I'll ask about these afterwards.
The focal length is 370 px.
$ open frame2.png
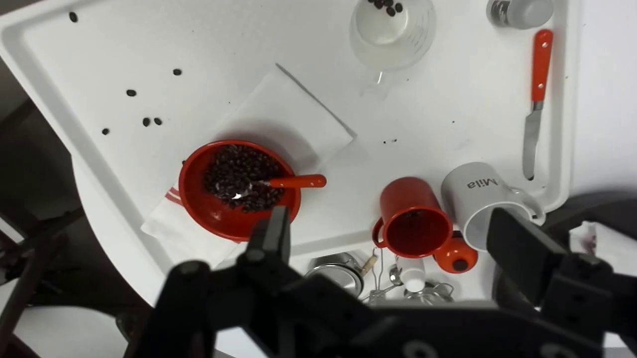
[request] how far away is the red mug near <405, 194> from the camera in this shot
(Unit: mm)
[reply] 489 millimetres
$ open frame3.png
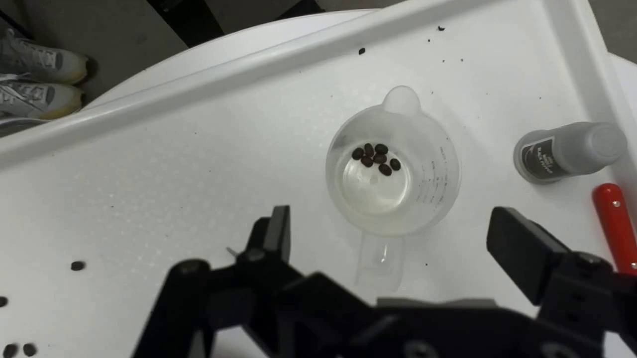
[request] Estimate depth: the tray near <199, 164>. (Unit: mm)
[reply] 306 millimetres
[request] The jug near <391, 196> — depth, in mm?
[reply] 299 millimetres
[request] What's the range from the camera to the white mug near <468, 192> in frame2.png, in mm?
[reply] 467 millimetres
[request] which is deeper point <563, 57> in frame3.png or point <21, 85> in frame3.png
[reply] point <21, 85> in frame3.png
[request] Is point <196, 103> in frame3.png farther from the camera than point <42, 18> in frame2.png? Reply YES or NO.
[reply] NO
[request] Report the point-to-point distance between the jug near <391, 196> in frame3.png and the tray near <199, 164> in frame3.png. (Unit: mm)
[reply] 161 millimetres
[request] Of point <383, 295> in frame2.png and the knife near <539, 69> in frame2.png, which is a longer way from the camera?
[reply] point <383, 295> in frame2.png
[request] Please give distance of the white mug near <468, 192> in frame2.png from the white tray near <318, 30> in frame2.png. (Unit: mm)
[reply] 273 millimetres
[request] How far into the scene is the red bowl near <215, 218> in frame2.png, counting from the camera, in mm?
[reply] 527 millimetres
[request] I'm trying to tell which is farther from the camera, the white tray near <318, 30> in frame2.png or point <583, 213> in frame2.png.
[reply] point <583, 213> in frame2.png
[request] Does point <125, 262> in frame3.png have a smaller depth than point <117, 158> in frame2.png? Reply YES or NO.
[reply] YES
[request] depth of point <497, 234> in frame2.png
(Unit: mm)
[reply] 154 millimetres
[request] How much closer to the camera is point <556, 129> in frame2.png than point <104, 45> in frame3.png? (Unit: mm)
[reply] 614 millimetres
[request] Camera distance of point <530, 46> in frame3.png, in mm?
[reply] 305 millimetres
